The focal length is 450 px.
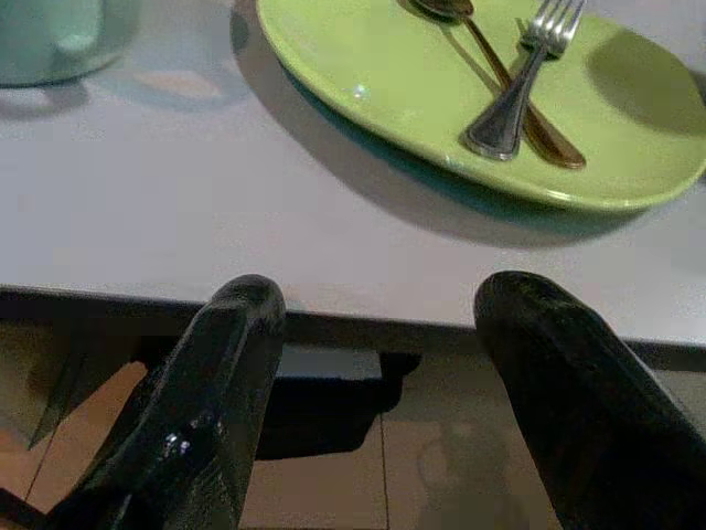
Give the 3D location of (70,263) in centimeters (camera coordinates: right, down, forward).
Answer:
(-8.7, 0.1, 13.6)

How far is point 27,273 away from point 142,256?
0.105 ft

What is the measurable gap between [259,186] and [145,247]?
0.152 ft

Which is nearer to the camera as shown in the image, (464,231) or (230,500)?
(230,500)

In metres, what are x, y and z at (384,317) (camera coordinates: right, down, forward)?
(0.010, 0.018, 0.145)

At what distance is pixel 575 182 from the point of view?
0.196m

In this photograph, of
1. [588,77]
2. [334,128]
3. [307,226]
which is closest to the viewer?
[307,226]

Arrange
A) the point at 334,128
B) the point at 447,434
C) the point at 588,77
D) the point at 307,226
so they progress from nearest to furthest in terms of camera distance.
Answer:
the point at 307,226
the point at 334,128
the point at 588,77
the point at 447,434

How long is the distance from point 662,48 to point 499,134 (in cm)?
14.2

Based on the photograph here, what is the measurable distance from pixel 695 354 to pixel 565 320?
0.137m

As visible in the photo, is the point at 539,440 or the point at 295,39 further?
the point at 295,39

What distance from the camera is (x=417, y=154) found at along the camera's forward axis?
6.73 inches

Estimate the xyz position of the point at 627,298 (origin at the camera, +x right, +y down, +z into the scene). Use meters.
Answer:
(0.105, 0.015, 0.170)

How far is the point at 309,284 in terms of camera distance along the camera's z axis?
14.7 centimetres

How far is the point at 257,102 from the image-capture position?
0.191 m

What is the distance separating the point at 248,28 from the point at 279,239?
127 millimetres

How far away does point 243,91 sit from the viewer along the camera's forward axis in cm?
19.3

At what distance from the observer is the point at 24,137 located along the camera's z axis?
0.524 feet

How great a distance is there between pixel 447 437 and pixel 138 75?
0.822 metres

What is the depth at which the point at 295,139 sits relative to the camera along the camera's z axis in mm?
183

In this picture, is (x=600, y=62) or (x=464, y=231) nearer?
(x=464, y=231)

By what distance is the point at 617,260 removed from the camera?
0.179 m

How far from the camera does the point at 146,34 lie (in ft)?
0.661
